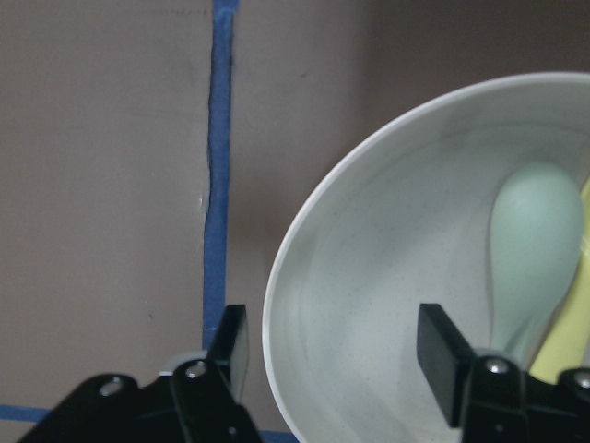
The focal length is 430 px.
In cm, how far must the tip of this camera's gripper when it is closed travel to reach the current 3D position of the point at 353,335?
4.8

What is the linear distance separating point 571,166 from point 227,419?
162mm

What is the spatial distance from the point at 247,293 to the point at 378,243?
0.209ft

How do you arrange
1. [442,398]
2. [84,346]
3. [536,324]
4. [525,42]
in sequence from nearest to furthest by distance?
[442,398] < [525,42] < [536,324] < [84,346]

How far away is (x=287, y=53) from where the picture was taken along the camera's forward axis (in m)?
0.164

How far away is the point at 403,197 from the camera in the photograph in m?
0.180

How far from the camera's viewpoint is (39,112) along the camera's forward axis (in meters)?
0.172

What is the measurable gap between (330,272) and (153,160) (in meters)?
0.089

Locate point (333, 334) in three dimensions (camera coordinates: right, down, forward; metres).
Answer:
(0.014, 0.053, 0.201)

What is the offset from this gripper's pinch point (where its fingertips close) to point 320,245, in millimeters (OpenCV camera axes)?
(-4, -27, 27)

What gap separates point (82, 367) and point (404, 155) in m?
0.184

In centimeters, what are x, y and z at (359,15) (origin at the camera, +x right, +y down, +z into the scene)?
(2.1, -7.6, 15.9)

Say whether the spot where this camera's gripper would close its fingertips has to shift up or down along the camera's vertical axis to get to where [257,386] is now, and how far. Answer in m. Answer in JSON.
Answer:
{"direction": "down", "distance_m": 0.045}

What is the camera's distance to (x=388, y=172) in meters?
0.176

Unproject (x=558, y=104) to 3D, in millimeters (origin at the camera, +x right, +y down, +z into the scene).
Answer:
(96, -43, 162)

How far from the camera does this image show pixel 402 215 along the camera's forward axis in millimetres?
183

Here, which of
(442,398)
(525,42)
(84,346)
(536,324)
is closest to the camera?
(442,398)

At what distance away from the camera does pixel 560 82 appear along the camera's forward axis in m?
0.158

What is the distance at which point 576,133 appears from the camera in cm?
16.7

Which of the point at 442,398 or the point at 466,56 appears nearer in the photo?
the point at 442,398

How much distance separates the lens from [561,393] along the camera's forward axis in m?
0.098

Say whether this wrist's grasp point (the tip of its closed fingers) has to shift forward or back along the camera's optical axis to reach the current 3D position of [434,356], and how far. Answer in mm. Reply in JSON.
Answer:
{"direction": "back", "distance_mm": 29}

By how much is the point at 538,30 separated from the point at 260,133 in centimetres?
11.2

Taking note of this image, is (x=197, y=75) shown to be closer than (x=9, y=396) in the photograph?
Yes

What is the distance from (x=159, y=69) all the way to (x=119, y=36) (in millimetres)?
18

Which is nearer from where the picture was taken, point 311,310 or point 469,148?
point 469,148

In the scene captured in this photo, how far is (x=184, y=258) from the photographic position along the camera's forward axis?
7.60 inches
